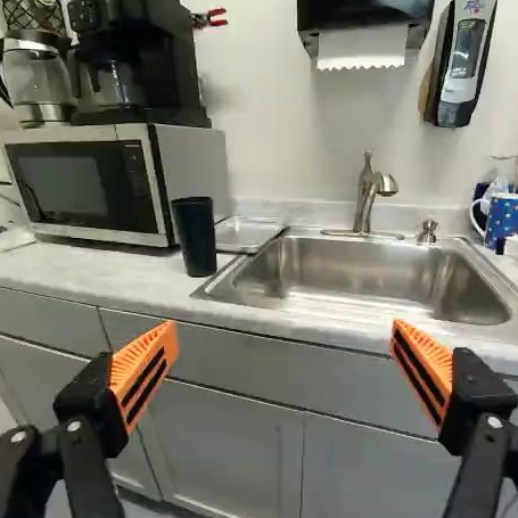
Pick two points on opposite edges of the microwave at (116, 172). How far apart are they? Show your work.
True size ≈ 29.7 cm
Edges: (116, 124), (116, 241)
Apparent size = 241 - 124 = 117 px
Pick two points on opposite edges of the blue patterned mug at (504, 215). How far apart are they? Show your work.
True size ≈ 11.2 cm
Edges: (493, 195), (515, 233)
Apparent size = sqrt((515 - 493)^2 + (233 - 195)^2) = 44 px
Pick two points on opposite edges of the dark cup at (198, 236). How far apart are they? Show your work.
True size ≈ 7.3 cm
Edges: (179, 238), (214, 235)
Apparent size = sqrt((214 - 179)^2 + (238 - 235)^2) = 35 px
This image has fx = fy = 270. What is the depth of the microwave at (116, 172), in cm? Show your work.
Depth = focal length * true size / apparent size = 270 * 29.7 / 117 = 68.5 cm
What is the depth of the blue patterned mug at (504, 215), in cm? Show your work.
Depth = focal length * true size / apparent size = 270 * 11.2 / 44 = 68.7 cm
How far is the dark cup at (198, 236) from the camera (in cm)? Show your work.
Depth = focal length * true size / apparent size = 270 * 7.3 / 35 = 56.3 cm
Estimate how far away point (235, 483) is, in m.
0.695
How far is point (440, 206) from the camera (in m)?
0.867
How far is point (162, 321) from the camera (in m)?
0.531
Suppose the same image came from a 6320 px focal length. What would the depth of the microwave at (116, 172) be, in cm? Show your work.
Depth = focal length * true size / apparent size = 6320 * 29.7 / 117 = 1604.3 cm
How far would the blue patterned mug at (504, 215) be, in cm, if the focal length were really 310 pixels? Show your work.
Depth = focal length * true size / apparent size = 310 * 11.2 / 44 = 78.9 cm
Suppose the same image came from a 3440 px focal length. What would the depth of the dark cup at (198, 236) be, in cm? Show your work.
Depth = focal length * true size / apparent size = 3440 * 7.3 / 35 = 717.5 cm
